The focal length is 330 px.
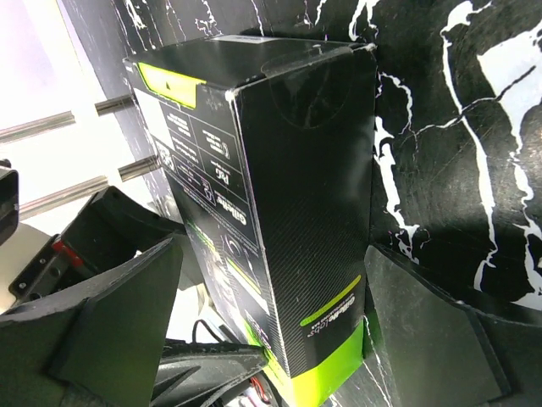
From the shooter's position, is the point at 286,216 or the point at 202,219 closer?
the point at 286,216

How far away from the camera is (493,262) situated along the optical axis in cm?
10.3

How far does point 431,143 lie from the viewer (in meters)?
0.104

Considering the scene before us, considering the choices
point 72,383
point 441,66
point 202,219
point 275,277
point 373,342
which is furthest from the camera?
point 373,342

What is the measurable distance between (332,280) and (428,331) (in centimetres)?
5.6

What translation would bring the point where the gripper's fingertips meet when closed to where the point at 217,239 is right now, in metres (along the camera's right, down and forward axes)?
(-0.025, -0.004, 0.004)

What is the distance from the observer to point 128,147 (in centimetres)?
66.9

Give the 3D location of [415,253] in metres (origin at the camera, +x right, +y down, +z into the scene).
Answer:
(0.055, 0.018, 0.129)

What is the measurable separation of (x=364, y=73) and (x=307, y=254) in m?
0.065

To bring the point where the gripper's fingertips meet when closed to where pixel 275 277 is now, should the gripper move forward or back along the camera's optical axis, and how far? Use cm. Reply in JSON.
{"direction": "back", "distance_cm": 3.0}

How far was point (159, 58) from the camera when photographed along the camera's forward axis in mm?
130

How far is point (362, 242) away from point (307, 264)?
0.031 meters

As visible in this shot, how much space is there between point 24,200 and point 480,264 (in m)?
0.740

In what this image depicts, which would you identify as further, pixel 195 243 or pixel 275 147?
pixel 195 243

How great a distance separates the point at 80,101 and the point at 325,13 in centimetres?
37.5

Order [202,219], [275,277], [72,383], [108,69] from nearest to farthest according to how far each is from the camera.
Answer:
[72,383], [275,277], [202,219], [108,69]

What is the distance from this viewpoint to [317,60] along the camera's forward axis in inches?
3.66

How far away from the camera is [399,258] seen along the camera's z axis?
11.8cm

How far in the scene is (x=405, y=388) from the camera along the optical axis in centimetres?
10.4

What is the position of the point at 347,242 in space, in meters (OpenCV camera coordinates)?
(0.030, 0.014, 0.137)

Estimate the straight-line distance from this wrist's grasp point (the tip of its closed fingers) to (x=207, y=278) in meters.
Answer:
0.085

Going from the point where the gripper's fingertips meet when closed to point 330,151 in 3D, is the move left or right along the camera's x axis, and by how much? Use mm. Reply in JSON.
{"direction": "right", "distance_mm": 20}

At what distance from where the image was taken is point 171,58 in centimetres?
12.8

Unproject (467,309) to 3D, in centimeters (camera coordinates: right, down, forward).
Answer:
(4.4, 2.3, 7.4)

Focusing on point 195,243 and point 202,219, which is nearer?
point 202,219

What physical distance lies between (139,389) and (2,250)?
0.462ft

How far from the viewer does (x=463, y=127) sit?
3.67 inches
